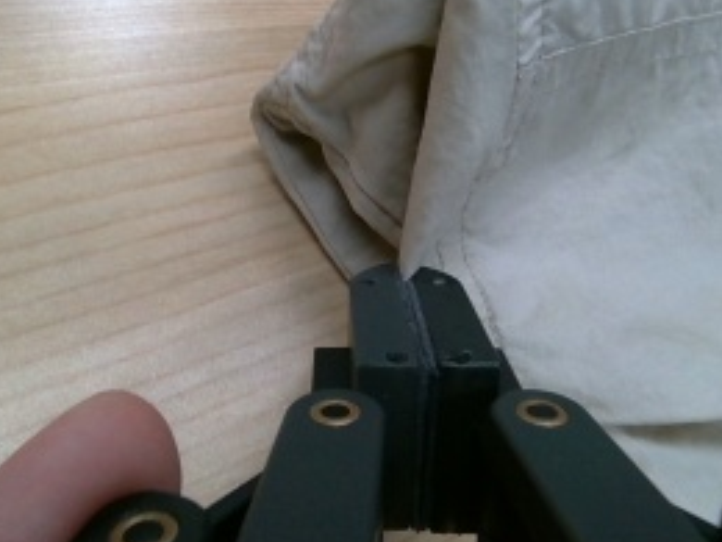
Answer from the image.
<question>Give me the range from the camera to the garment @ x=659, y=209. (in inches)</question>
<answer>roughly 5.9 inches</answer>
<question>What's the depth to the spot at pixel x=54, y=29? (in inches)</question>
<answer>roughly 5.3 inches</answer>
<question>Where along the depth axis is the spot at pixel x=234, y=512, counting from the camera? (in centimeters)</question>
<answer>roughly 6.5 centimeters</answer>
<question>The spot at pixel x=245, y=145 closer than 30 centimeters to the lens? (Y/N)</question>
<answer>Y</answer>
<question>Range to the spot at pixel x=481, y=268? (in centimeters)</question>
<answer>roughly 11.8 centimeters</answer>
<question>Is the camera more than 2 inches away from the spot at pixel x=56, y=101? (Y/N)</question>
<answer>Y</answer>
